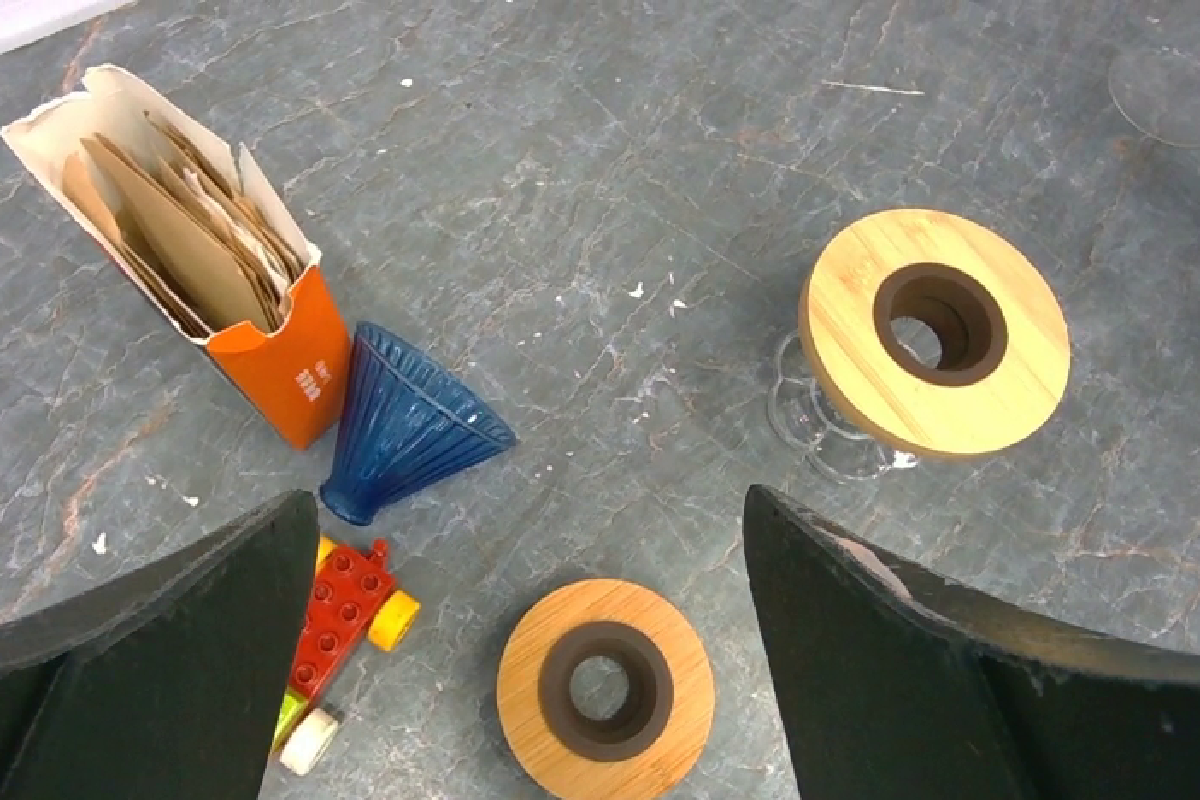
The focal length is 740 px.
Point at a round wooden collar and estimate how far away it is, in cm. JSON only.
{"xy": [915, 264], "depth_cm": 33.7}
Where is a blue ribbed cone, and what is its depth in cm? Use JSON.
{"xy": [421, 431], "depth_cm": 32.9}
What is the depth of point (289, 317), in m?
0.28
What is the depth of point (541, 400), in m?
0.41
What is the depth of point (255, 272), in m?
0.29
